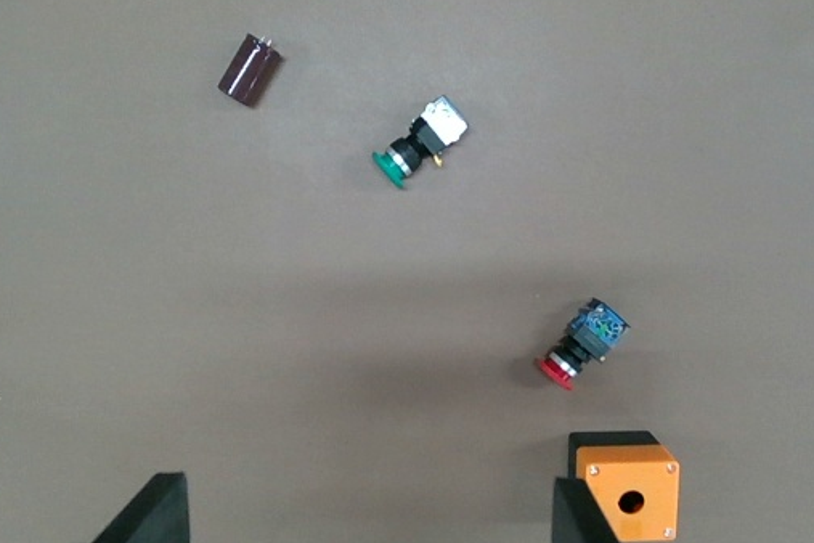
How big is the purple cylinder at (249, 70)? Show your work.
Actual size ≈ 5.4 cm
Edges: (234, 99), (267, 40)
Size in pixels = √((267 − 234)² + (99 − 40)²) = 68 px
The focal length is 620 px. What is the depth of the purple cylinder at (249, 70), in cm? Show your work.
Distance from the camera = focal length × actual size ÷ size in pixels = 620 × 5.4 ÷ 68 = 49.2 cm
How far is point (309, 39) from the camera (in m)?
0.519
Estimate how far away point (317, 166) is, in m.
0.535
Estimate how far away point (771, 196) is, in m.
0.536
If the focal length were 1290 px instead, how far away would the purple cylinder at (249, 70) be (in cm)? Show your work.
Distance from the camera = focal length × actual size ÷ size in pixels = 1290 × 5.4 ÷ 68 = 102.4 cm
